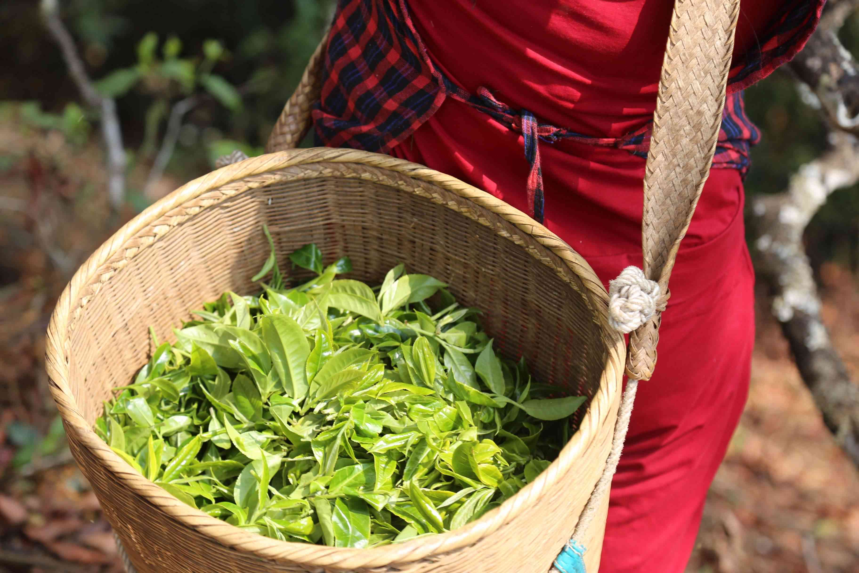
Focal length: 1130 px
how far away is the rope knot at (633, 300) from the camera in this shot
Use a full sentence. The rope knot at (633, 300) appears at a camera distance of 0.656 m.
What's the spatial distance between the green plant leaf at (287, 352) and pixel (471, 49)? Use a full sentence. The estimated distance from pixel (471, 49) to the green plant leaf at (287, 352) is 0.231 m.
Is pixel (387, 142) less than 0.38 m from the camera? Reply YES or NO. NO
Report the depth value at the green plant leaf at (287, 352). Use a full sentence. The green plant leaf at (287, 352) lies at roughly 0.742 m from the camera.
